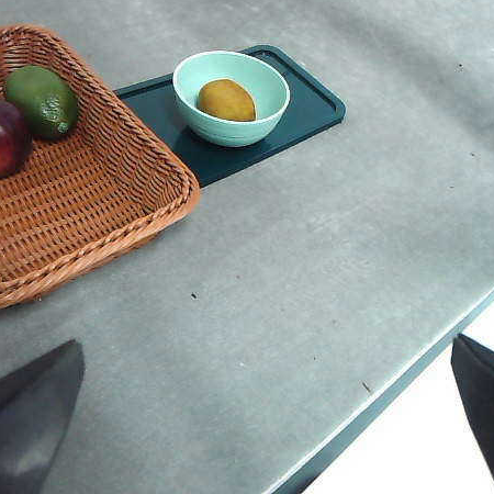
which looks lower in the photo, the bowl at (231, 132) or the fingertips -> the fingertips
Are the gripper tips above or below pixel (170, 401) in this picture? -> above
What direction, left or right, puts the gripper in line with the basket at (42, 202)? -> left
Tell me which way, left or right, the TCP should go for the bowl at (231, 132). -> left
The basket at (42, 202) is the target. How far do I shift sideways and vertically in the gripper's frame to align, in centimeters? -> left 20.1, down 6.0
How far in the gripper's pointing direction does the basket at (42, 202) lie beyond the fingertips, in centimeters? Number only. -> 31.7
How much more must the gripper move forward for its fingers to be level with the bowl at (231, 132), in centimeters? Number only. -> 40.1
